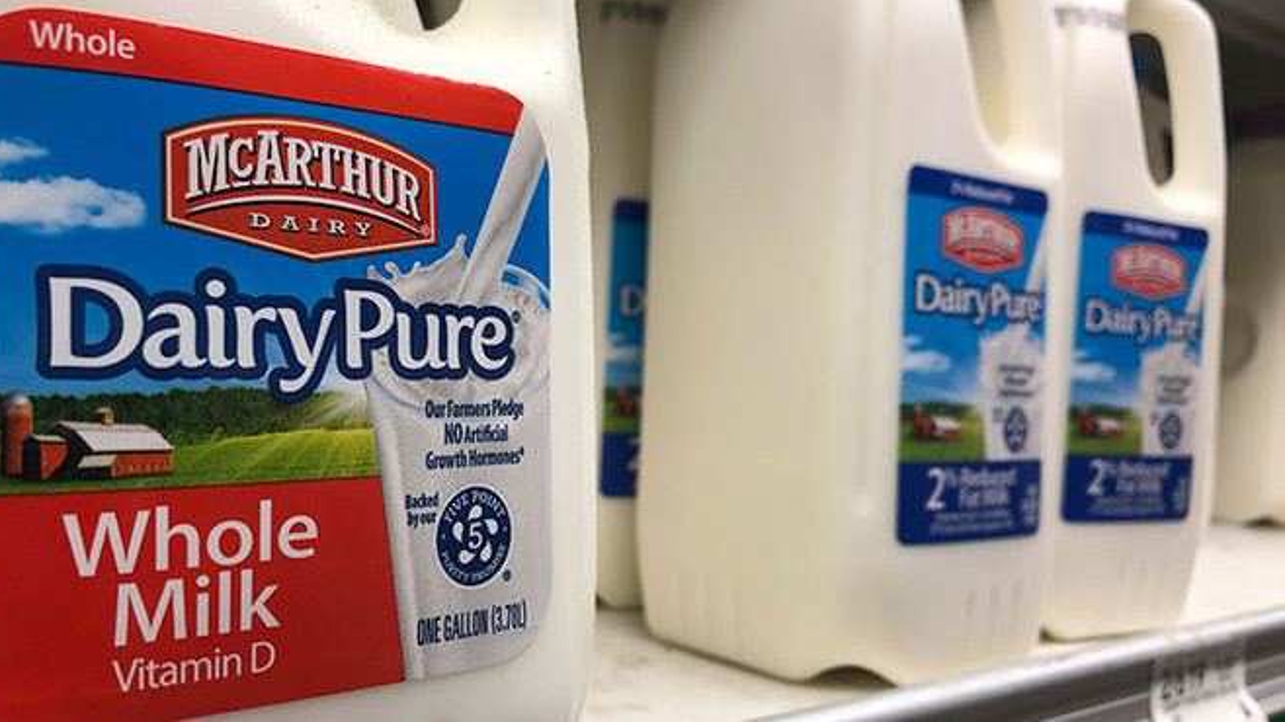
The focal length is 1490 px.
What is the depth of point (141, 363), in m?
0.242
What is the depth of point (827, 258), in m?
0.341
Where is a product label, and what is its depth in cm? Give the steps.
Pixel: (231, 373)
Edges: (184, 34), (272, 701)
Apparent size = sqrt((272 - 184)**2 + (701 - 34)**2) = 673 px
Real size ~ 11.2 cm
Distance from the camera = focal length * real size / apparent size = 1490 * 11.2 / 673 = 24.8 cm
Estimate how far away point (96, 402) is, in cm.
23.7
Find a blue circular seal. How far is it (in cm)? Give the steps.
Pixel: (473, 535)
Edges: (465, 584), (481, 486)
Apparent size = sqrt((481 - 465)**2 + (584 - 486)**2) = 99 px
Real size ~ 1.8 cm
Distance from the camera = focal length * real size / apparent size = 1490 * 1.8 / 99 = 27.1 cm
